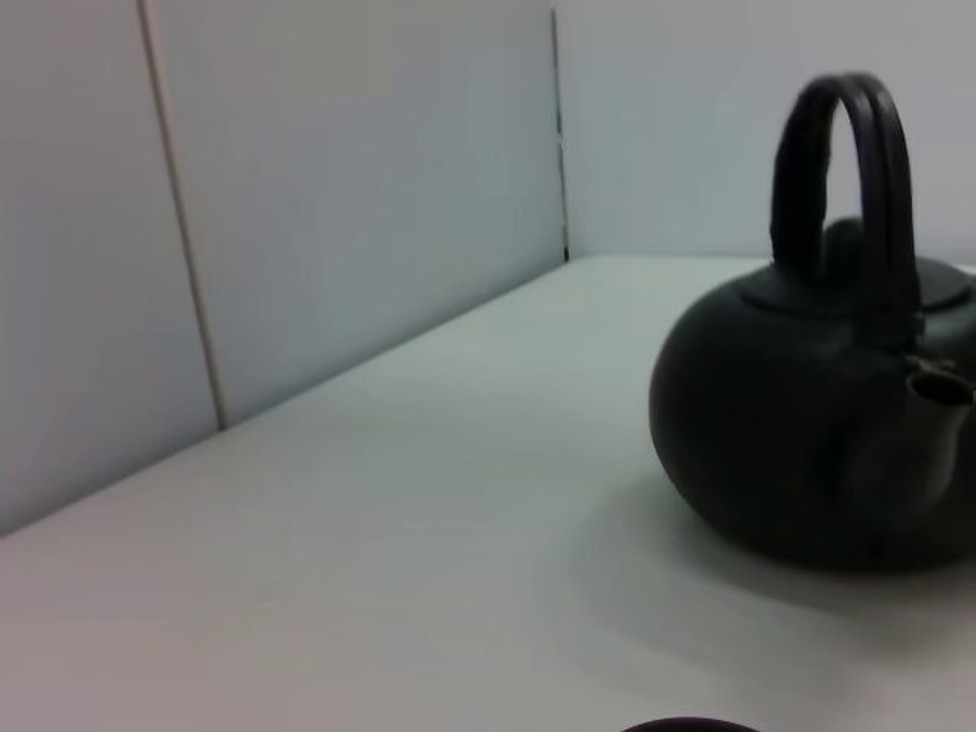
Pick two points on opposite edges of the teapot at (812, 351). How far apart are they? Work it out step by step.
Real size ≈ 15.7 cm
Opposite edges: (812, 83), (812, 566)
Size in the image = 566 - 83 = 483 px
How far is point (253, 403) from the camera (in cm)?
51.0
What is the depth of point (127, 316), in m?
0.439
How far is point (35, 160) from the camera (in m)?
0.394
